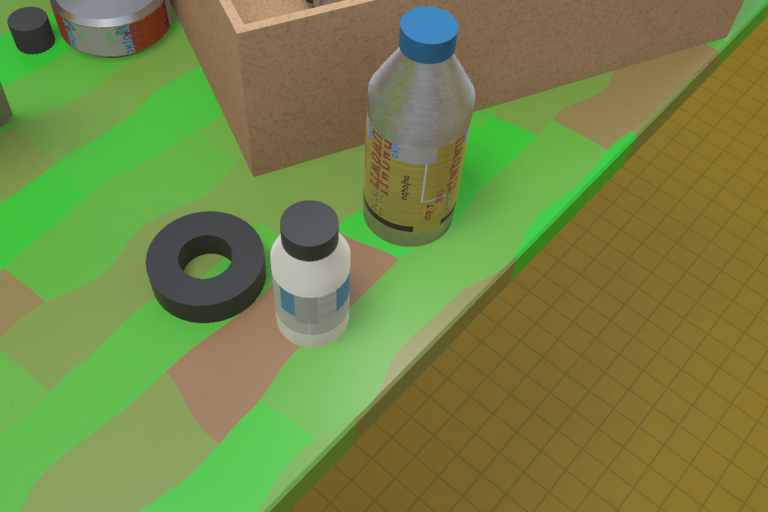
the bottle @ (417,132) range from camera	0.449 m.
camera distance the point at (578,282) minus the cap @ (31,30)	0.910 m.
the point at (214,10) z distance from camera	0.502 m.
